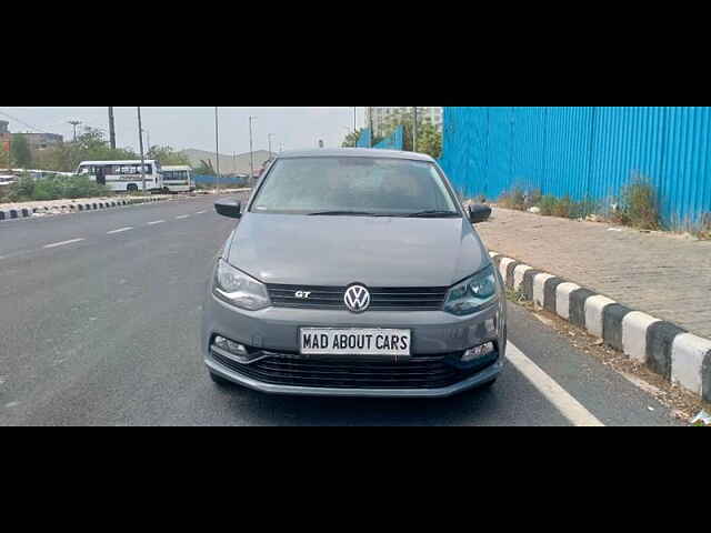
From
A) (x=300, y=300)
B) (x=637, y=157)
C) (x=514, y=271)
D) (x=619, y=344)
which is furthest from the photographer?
(x=637, y=157)

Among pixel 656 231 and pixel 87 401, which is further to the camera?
pixel 656 231

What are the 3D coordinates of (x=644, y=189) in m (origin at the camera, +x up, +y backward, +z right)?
(1.17, -9.30, 4.39)

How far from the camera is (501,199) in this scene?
16.8 meters

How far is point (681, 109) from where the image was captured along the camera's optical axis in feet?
28.8

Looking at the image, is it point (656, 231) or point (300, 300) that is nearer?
point (300, 300)

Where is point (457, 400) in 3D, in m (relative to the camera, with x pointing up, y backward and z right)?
(-0.72, -3.28, 0.54)

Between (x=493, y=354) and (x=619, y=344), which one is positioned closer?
(x=493, y=354)

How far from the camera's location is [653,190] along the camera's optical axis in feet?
30.3

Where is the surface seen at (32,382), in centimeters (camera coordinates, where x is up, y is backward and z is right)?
(-67, -355, -187)

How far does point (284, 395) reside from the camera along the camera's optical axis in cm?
287

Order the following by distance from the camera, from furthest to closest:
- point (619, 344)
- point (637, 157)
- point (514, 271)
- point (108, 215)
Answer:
point (108, 215) > point (637, 157) > point (514, 271) > point (619, 344)

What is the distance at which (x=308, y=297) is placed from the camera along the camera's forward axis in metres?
2.87

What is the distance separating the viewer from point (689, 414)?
320 centimetres

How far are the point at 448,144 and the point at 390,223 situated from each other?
21.8 metres

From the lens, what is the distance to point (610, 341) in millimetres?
4523

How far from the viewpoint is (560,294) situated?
5445 millimetres

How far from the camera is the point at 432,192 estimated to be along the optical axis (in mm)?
4207

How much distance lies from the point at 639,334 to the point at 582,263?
9.43 ft

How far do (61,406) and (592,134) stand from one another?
10794 mm

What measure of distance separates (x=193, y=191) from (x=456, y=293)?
54.6 metres

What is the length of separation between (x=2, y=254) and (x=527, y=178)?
37.3 ft

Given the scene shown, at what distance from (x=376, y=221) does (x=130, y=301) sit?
10.8 ft
